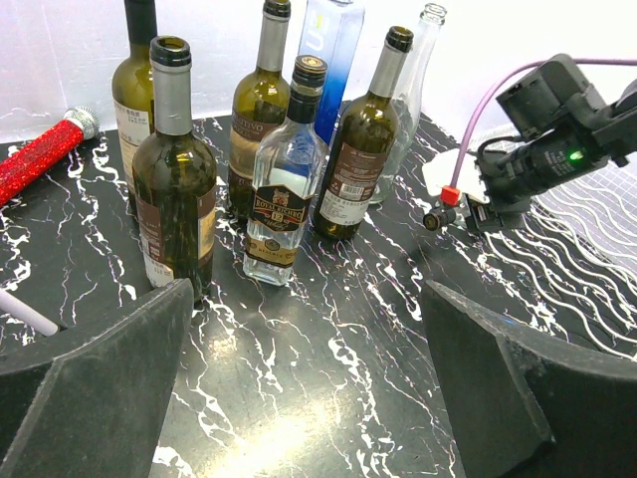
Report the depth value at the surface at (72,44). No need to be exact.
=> 22 in or so.
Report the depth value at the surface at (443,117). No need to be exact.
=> 38 in or so.
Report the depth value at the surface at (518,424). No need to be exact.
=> 3 in or so.
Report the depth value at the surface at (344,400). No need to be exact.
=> 17 in or so.
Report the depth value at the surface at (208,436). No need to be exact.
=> 15 in or so.
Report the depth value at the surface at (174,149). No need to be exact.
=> 13 in or so.
